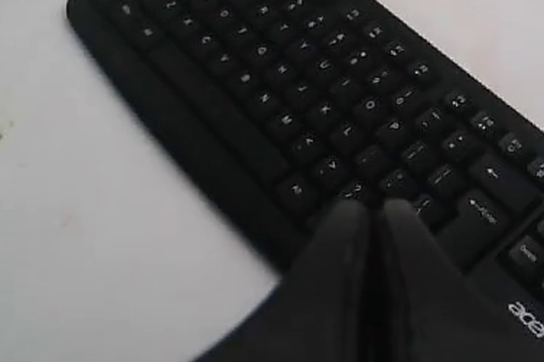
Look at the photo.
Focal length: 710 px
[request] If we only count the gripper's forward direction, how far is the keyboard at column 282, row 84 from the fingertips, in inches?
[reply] 10.3
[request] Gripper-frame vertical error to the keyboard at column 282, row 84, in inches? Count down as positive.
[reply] +2.3
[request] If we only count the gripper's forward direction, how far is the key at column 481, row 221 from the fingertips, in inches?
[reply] 7.4
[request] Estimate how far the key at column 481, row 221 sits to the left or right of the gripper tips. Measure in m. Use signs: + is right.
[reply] +0.057
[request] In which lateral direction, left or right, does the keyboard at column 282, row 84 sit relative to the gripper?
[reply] left
